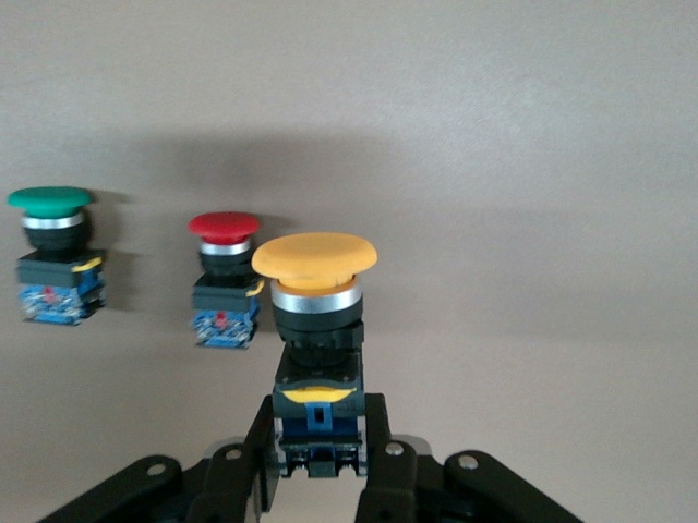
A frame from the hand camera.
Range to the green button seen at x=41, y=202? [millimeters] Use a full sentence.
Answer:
The green button seen at x=41, y=202 lies at roughly 229 mm from the camera.
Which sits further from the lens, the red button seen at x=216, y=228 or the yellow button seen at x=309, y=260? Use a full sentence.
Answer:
Of the yellow button seen at x=309, y=260 and the red button seen at x=216, y=228, the camera is farther from the red button.
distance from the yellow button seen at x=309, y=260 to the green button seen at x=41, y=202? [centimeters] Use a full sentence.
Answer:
distance from the yellow button seen at x=309, y=260 to the green button seen at x=41, y=202 is roughly 19.1 cm
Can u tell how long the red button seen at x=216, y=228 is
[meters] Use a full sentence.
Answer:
Lengthwise, the red button seen at x=216, y=228 comes in at around 0.038 m.
